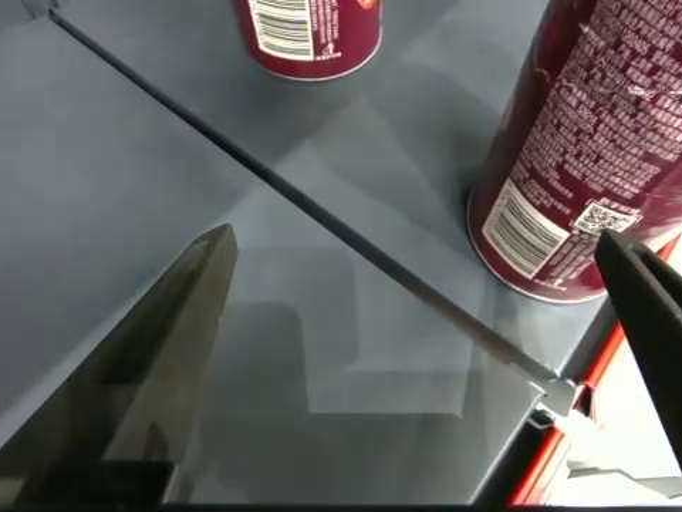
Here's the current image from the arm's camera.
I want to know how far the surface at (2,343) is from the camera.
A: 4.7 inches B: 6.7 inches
B
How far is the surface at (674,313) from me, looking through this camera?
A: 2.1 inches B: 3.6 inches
B
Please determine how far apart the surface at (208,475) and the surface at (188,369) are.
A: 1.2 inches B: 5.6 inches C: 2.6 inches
C
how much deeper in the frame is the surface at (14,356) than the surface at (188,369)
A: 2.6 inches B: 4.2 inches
A
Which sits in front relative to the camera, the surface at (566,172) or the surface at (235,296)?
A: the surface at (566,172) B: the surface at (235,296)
A
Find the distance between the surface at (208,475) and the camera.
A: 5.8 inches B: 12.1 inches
A
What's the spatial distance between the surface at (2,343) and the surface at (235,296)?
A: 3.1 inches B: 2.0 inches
A
